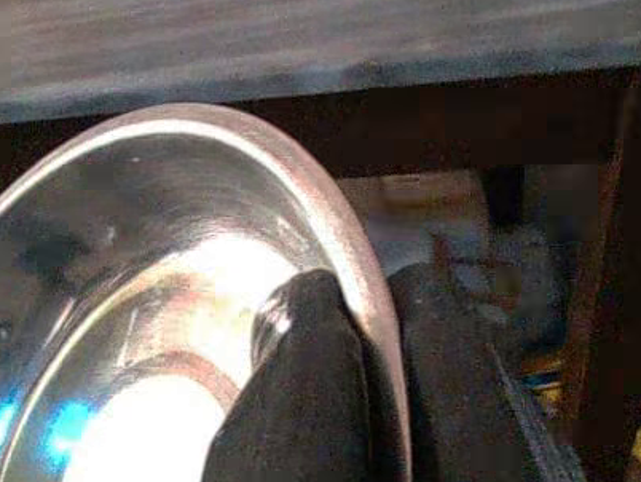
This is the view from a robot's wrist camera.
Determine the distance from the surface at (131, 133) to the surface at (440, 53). 270 mm
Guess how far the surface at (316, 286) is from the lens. 87 mm
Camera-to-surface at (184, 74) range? 406 mm
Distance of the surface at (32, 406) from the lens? 165 mm
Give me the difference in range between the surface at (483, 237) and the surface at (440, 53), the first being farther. 540 mm
